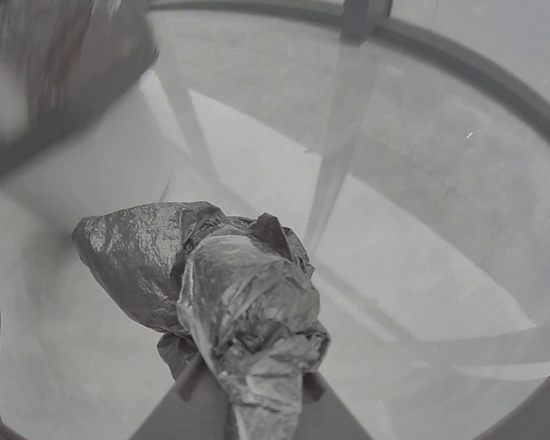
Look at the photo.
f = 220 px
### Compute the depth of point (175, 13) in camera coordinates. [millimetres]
743 mm.

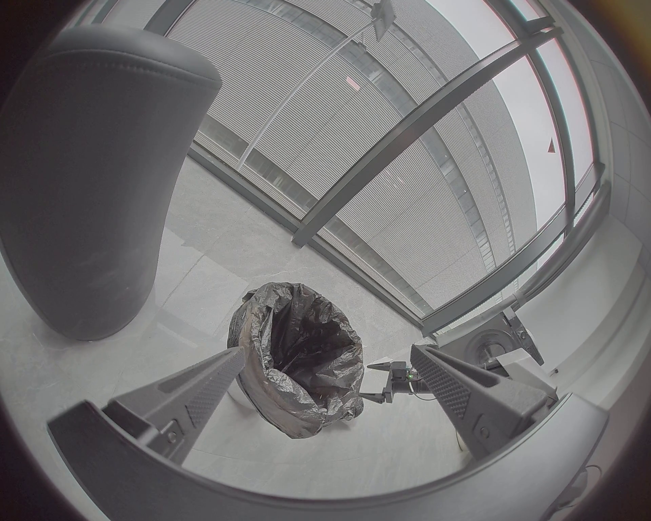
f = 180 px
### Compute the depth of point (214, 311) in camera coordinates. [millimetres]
413 mm.

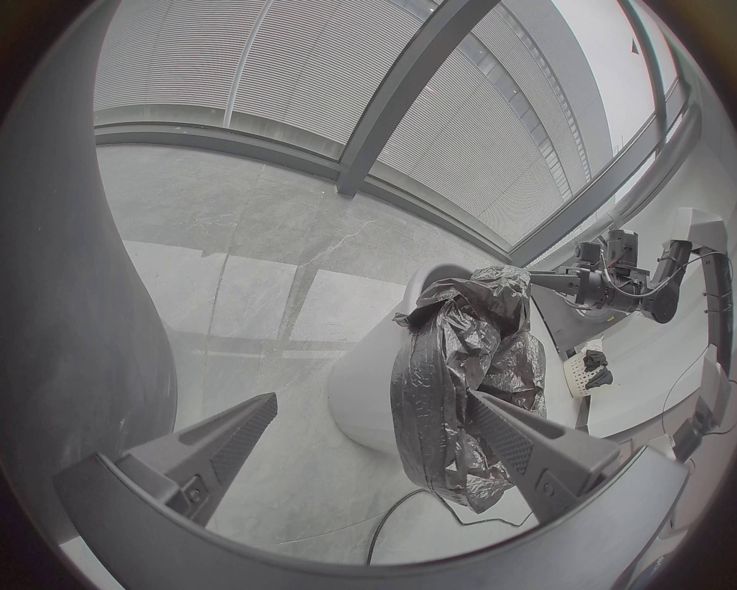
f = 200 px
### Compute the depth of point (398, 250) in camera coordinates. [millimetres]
635 mm.

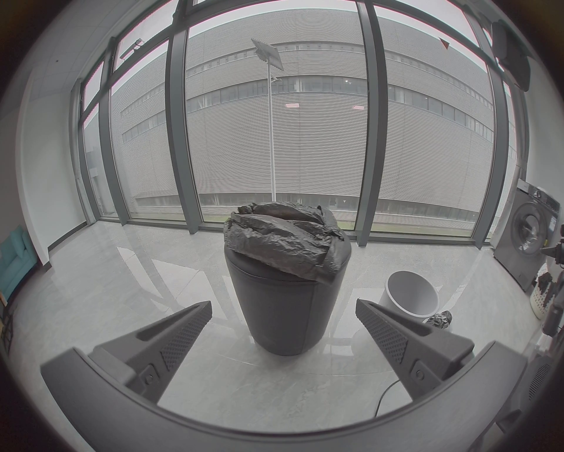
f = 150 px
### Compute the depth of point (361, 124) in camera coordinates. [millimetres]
835 mm.

